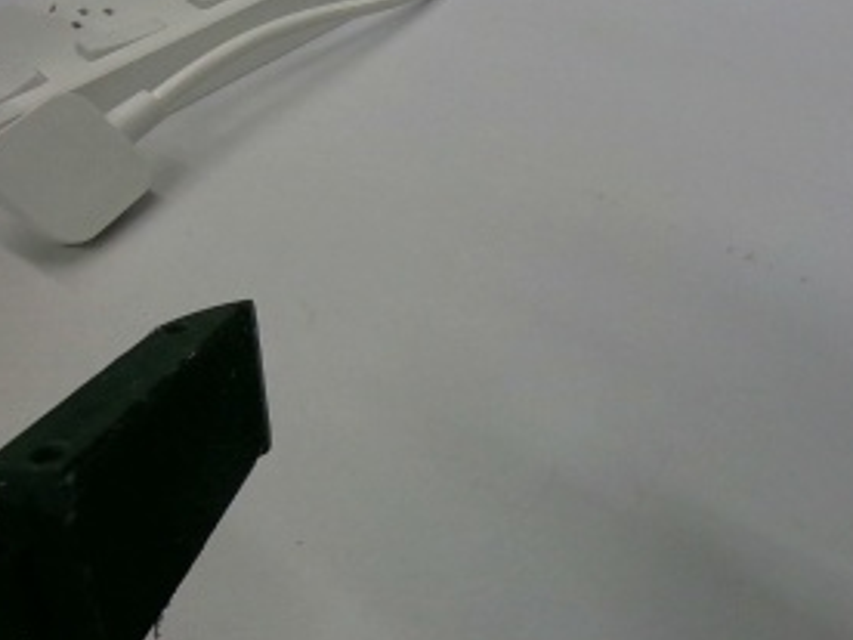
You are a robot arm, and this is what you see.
Relative to the white rectangular plastic power strip, is steering to the right a move away from or toward it?
1) toward
2) away from
2
Would the centre of the photo get closer to the white rectangular plastic power strip if the white rectangular plastic power strip were nudged slightly leftward?
1) no
2) yes
1
